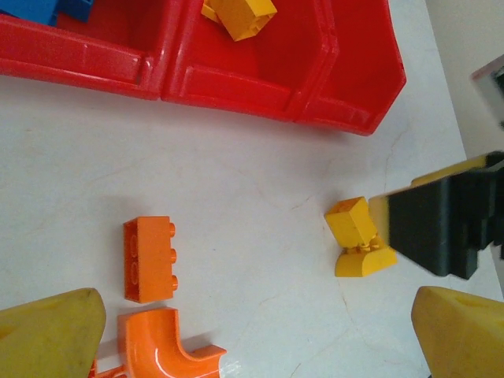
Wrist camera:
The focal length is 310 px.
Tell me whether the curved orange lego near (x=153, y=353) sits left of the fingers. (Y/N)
Y.
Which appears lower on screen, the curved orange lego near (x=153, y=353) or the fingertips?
The curved orange lego near (x=153, y=353).
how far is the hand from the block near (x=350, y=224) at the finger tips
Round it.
0.22 metres.
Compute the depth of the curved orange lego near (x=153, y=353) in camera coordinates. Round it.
0.18 metres.
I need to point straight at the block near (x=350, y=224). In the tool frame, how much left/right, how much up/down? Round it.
0.09 metres to the right, 0.09 metres down.
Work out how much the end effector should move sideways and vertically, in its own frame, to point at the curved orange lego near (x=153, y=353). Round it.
0.06 metres to the left, 0.09 metres down.
